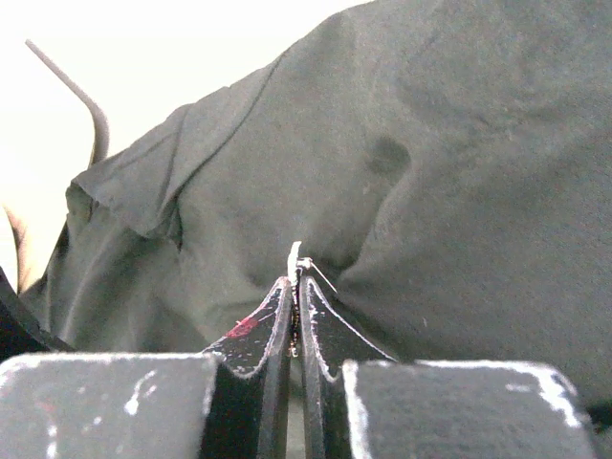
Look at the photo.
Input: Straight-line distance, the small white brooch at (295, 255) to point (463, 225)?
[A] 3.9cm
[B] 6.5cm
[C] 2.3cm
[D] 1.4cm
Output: [B] 6.5cm
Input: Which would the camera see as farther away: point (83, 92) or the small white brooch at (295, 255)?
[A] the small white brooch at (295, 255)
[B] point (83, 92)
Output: [B] point (83, 92)
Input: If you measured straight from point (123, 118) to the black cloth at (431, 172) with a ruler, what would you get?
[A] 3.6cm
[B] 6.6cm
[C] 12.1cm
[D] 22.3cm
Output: [D] 22.3cm
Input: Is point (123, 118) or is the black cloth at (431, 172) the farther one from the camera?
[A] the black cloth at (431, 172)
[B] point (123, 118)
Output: [B] point (123, 118)
